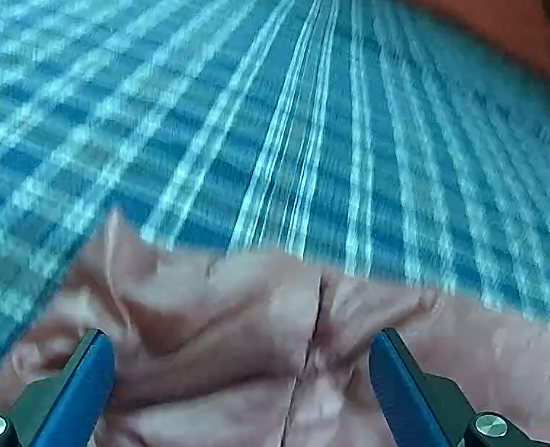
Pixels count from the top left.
closer: the point at (455, 12) or the point at (109, 12) ... The point at (109, 12)
the point at (423, 197) depth (from camera) ... 32 cm
straight-line distance the point at (438, 16) to the point at (109, 12) ... 81 cm
the point at (438, 16) range from camera ... 91 cm
measured depth of the point at (252, 200) ... 25 cm
the point at (333, 33) distance from lens ... 52 cm
the point at (11, 258) camera range ... 17 cm
